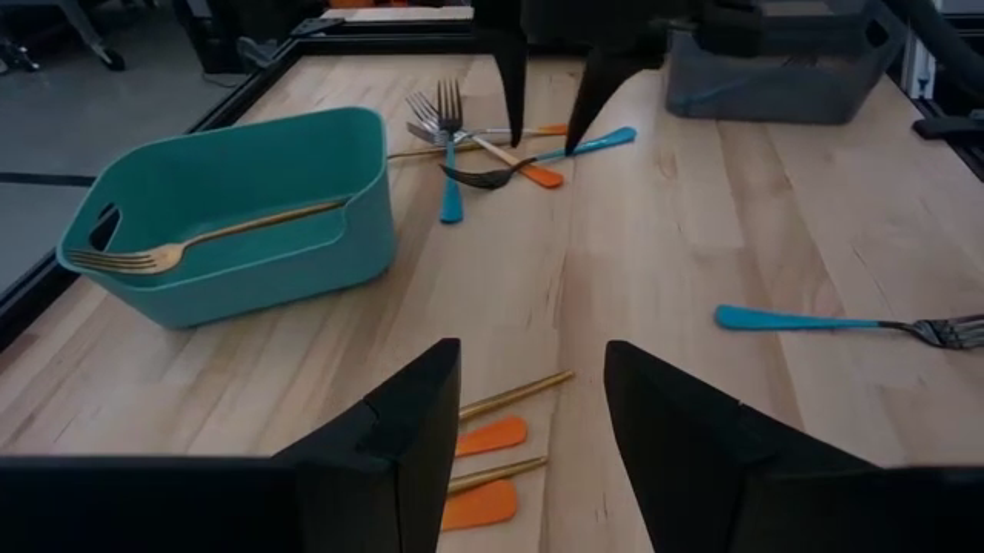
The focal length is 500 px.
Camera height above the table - 0.262 m
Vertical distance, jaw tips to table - 0.170 m
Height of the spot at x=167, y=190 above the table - 0.044 m
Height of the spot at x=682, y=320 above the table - 0.000 m
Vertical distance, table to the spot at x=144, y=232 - 0.026 m
